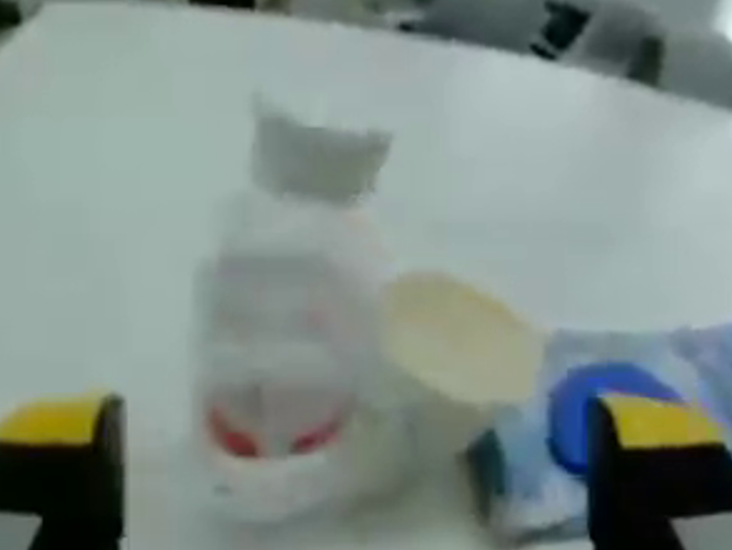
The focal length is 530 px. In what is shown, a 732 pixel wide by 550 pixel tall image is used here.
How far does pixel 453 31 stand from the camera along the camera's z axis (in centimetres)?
196.4

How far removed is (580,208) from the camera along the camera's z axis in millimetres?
502

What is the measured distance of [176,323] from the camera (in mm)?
277

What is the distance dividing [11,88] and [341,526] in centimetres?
49.7

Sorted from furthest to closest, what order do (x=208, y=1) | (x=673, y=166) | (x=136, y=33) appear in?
(x=208, y=1), (x=673, y=166), (x=136, y=33)

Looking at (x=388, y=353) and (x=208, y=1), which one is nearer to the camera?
(x=388, y=353)

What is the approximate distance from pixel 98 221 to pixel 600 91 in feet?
3.141

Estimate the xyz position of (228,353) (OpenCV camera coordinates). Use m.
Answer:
(-0.036, 0.022, 0.139)

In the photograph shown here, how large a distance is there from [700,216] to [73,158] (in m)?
0.679

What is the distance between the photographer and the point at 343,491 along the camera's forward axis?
0.226 m

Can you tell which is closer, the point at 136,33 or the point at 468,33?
the point at 136,33

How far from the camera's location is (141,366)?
0.820 ft

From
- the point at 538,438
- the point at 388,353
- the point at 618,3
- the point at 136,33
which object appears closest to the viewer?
the point at 388,353

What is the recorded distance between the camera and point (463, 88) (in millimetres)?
722

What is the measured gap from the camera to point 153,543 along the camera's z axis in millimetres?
184

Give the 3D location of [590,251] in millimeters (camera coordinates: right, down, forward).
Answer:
(198, -16, 439)

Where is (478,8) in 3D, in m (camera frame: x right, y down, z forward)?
(0.482, -1.090, 1.977)

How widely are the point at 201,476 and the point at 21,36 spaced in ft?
2.043

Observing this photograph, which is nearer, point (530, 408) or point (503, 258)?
point (530, 408)

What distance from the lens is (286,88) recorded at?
22.27 inches

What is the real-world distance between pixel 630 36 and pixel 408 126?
205.5 centimetres

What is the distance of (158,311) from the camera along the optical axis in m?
0.279

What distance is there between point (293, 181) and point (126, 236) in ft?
0.802
